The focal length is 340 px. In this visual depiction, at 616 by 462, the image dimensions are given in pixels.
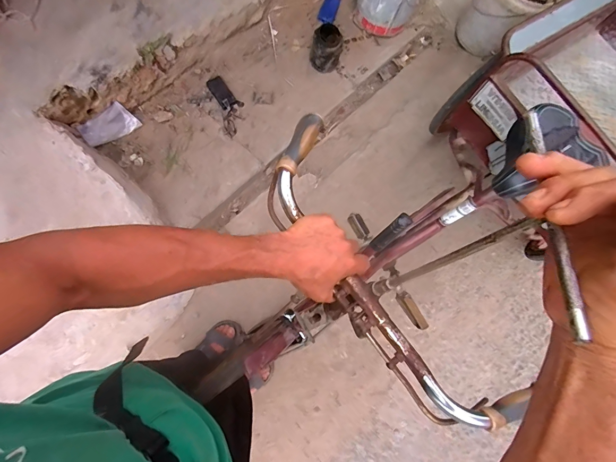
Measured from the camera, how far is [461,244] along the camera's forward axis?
151.0cm

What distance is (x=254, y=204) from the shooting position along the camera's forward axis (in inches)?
57.04

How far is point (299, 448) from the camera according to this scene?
1240 mm

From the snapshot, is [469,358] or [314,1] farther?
[314,1]

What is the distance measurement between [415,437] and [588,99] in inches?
55.02

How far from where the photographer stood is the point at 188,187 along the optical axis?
1.502m

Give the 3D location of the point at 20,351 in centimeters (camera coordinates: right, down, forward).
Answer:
(-102.5, 43.1, 122.7)

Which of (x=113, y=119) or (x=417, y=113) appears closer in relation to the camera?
(x=113, y=119)

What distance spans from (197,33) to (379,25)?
2.923 ft

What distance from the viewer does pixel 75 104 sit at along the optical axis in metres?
1.418

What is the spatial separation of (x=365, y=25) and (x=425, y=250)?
1193mm

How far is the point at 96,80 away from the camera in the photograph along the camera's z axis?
1.418m

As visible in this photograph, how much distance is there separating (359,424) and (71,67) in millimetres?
1801

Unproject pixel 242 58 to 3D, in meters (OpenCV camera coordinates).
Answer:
(-0.334, -0.881, 1.751)

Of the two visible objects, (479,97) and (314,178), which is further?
(314,178)

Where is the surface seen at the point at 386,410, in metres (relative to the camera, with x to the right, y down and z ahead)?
(0.303, 0.689, 1.321)

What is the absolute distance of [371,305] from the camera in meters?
0.474

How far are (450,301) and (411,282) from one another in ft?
0.561

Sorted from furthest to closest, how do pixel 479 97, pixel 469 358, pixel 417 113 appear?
1. pixel 417 113
2. pixel 469 358
3. pixel 479 97

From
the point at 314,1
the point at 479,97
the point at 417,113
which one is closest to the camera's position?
the point at 479,97

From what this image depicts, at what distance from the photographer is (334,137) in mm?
1599

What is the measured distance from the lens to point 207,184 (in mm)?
1510

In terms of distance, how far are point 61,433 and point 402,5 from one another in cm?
194.5
